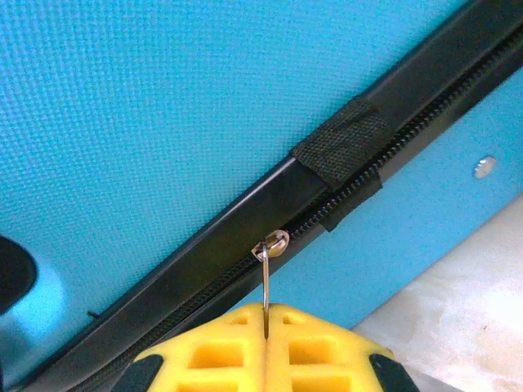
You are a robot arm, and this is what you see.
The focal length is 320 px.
Input: From this camera angle, which side of the luggage at [148, 110] should you avoid searching to find the black fabric strap at [355, 134]: right or left? Answer in JSON.
Output: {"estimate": "left"}
Input: To swap the luggage at [148, 110] and the black fabric strap at [355, 134], which way should someone at the camera slide the luggage at [148, 110], left or right? Answer in JSON.
Output: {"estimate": "right"}
